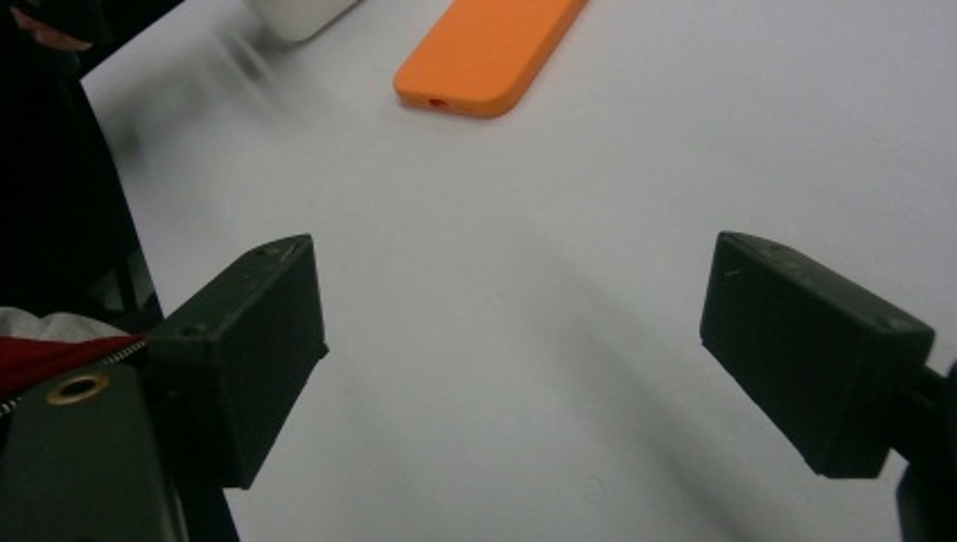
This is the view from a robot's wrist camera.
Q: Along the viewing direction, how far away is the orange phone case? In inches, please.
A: 9.6 in
